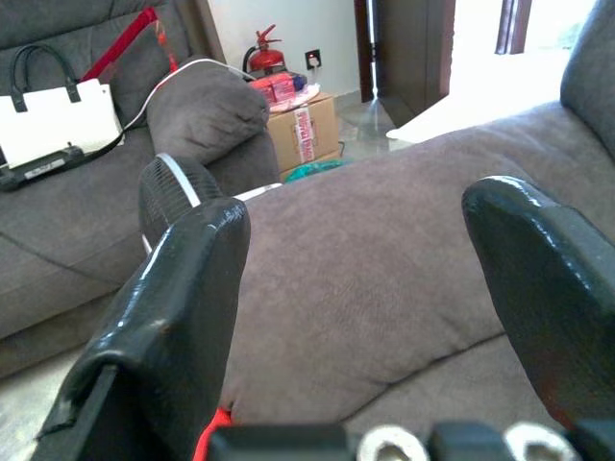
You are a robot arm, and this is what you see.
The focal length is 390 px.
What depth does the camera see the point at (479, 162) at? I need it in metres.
About 0.489 metres.
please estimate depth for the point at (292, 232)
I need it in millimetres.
About 424 millimetres.
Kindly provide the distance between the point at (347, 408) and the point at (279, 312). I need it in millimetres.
About 117 millimetres.
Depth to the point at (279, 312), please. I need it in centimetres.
About 37.9 centimetres.
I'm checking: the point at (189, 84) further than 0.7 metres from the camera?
Yes.
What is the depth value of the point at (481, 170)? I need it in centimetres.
About 47.9 centimetres.
